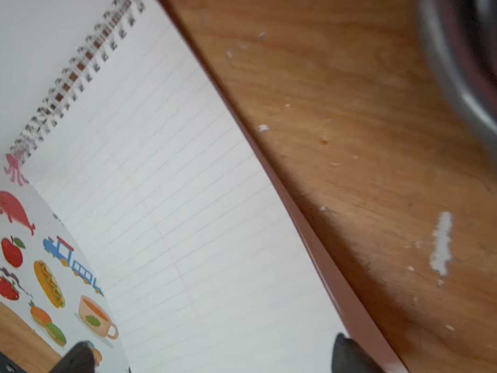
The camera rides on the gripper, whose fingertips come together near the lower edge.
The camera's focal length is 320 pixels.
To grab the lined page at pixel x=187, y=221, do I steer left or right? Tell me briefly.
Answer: left
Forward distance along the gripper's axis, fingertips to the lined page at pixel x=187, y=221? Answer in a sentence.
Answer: That'd be 3.6in.
